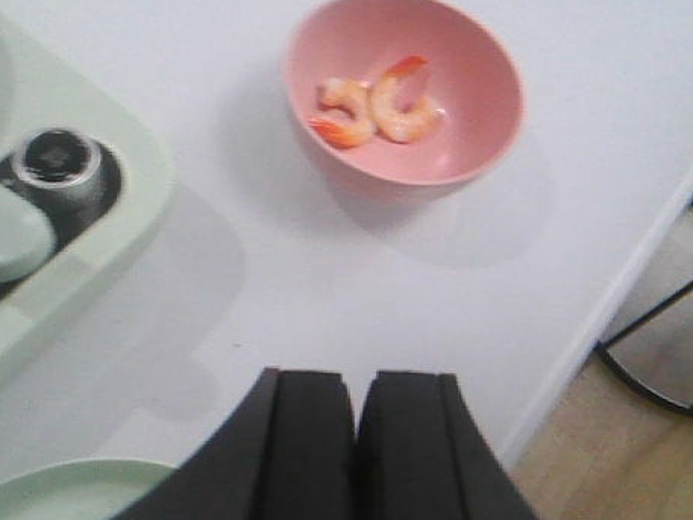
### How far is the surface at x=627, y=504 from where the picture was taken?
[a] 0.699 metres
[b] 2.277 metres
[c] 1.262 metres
c

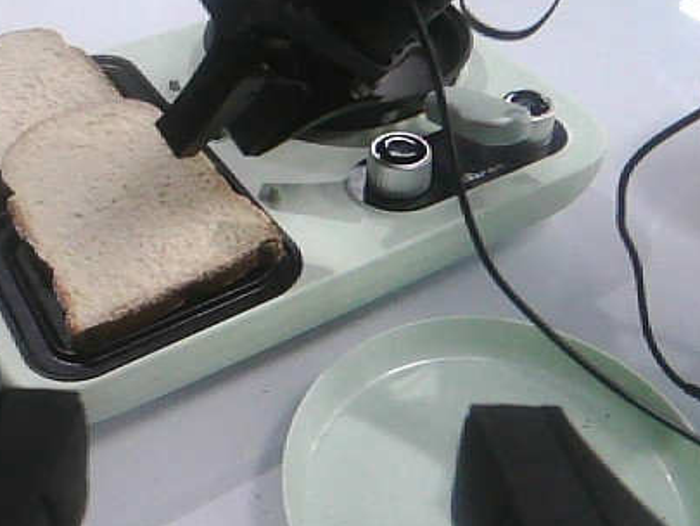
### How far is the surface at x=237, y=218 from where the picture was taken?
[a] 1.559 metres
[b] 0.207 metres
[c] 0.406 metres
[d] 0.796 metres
c

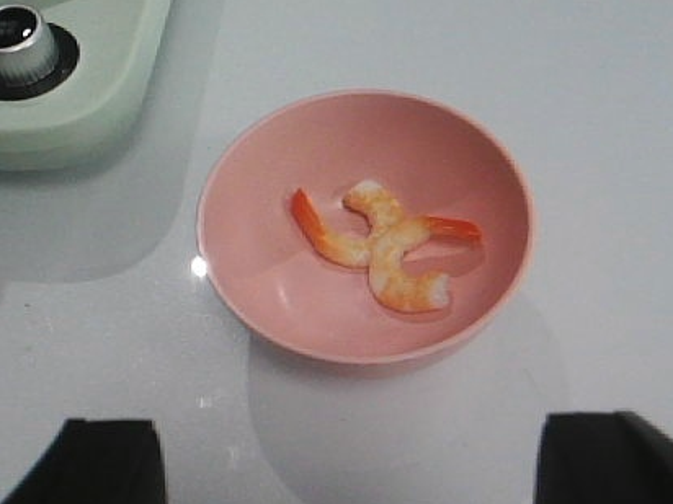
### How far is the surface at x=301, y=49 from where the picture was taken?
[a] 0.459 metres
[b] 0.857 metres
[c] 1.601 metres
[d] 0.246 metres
a

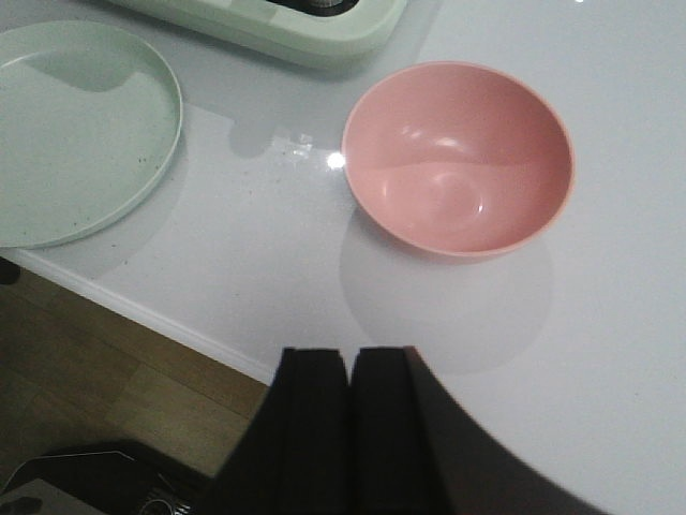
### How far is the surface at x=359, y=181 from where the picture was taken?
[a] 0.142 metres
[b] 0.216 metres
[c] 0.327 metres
c

